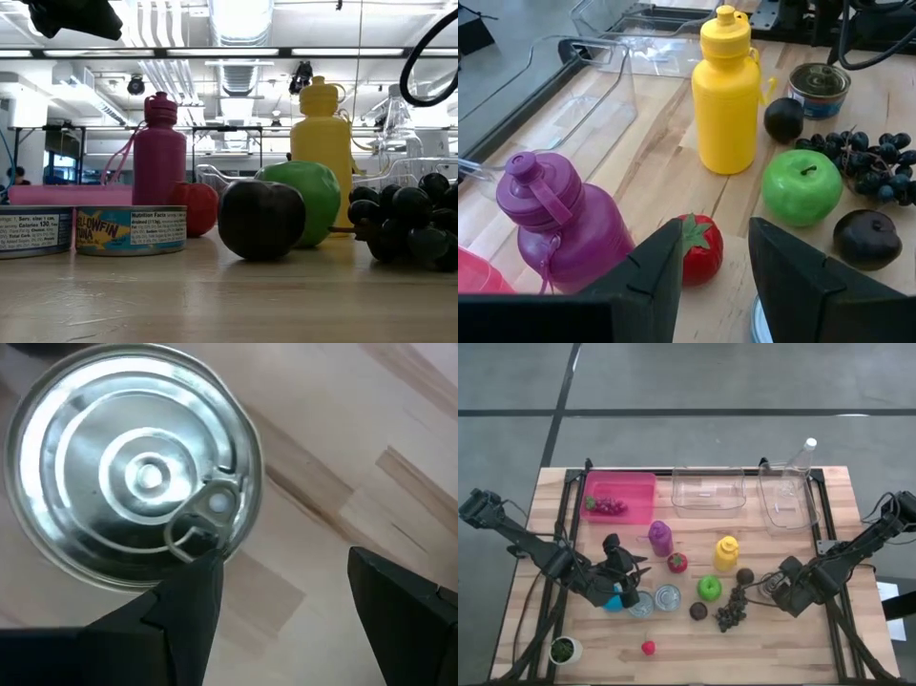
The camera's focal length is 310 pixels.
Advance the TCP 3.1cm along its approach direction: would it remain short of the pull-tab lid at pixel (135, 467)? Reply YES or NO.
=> YES
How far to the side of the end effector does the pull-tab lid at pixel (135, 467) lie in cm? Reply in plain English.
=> Just about 6.9cm to the left.
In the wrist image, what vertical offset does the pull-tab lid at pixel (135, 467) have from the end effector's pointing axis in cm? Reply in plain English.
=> You need 2.5cm up.
